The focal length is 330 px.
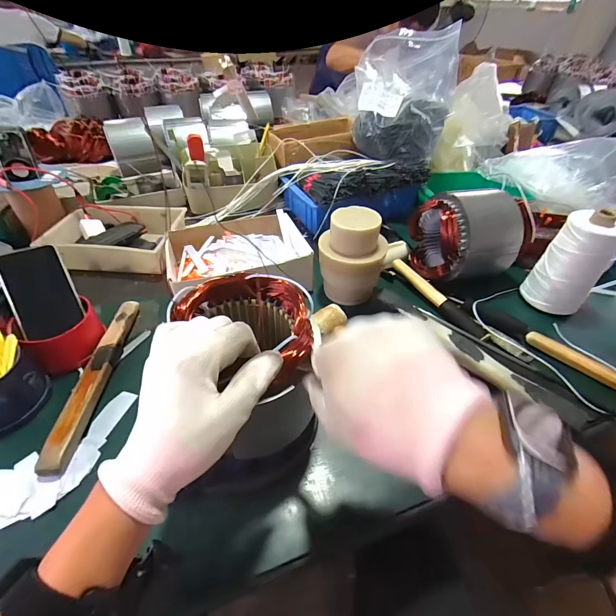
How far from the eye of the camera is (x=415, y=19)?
1613 mm

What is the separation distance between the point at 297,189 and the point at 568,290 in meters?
0.565

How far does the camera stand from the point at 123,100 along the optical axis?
122.4 centimetres

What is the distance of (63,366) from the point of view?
46.6 centimetres

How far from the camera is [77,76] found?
1285 mm

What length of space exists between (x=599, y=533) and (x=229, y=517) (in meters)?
0.313

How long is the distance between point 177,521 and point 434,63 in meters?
0.941

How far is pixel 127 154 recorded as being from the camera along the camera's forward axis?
90.4 centimetres

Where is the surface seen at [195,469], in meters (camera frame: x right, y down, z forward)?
(-0.076, 0.109, 0.222)

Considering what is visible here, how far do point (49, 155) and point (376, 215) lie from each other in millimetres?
1082

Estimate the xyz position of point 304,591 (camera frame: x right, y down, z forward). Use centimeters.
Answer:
(-0.9, 64.5, 74.8)

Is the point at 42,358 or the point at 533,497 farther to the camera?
the point at 42,358

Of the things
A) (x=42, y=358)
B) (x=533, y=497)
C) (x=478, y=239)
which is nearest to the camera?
(x=533, y=497)

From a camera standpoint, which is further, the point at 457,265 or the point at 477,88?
the point at 477,88

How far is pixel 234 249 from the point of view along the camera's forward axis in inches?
24.45

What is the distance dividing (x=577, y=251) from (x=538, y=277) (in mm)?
72

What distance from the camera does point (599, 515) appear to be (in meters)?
0.156

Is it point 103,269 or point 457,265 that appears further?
point 103,269

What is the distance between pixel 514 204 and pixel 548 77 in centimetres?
202.6

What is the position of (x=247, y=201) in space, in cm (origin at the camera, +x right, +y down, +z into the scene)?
(-15.0, -26.3, 81.3)

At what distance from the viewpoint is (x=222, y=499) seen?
351mm

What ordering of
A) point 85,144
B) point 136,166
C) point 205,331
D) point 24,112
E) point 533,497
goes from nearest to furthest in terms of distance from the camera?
1. point 533,497
2. point 205,331
3. point 136,166
4. point 85,144
5. point 24,112

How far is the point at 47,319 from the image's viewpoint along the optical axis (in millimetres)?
476
